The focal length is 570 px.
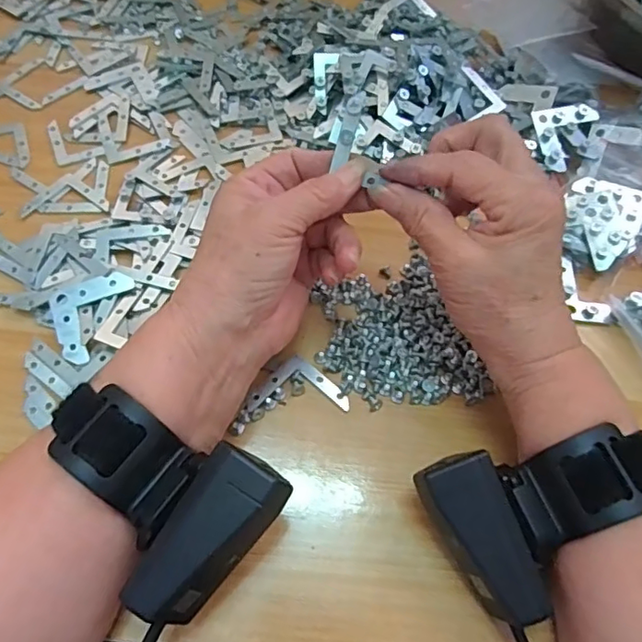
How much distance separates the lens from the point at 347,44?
397 millimetres

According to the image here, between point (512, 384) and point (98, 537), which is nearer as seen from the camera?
point (98, 537)

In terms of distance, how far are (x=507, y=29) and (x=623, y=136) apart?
0.477 ft

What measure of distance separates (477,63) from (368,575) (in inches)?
14.12

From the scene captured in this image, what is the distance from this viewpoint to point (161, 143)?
384 mm

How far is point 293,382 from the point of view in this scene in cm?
30.6

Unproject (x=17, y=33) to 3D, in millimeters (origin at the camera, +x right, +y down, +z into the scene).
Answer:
(-239, -227, 438)

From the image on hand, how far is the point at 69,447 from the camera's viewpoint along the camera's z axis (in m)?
0.222

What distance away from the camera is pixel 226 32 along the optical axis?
44.7 cm

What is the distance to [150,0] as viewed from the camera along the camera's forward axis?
46.3 cm

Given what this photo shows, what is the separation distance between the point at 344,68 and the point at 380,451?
0.259 meters

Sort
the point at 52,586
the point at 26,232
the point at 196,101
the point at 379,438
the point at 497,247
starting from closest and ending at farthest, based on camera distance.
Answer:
the point at 52,586 → the point at 497,247 → the point at 379,438 → the point at 26,232 → the point at 196,101

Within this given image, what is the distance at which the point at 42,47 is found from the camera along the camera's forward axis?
16.96 inches

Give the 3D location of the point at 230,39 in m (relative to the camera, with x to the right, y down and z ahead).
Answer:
(-0.072, -0.226, 0.444)

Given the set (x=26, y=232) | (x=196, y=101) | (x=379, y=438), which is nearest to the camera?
(x=379, y=438)

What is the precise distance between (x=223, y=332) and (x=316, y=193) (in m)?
0.076

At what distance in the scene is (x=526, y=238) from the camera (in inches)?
9.42

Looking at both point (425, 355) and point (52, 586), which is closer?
point (52, 586)

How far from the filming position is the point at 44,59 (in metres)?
0.425

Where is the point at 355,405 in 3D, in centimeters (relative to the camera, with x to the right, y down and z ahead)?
(1.8, 4.5, 30.3)

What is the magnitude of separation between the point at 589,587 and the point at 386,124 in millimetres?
285

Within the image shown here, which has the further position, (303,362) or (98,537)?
(303,362)

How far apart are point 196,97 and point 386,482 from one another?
297 mm
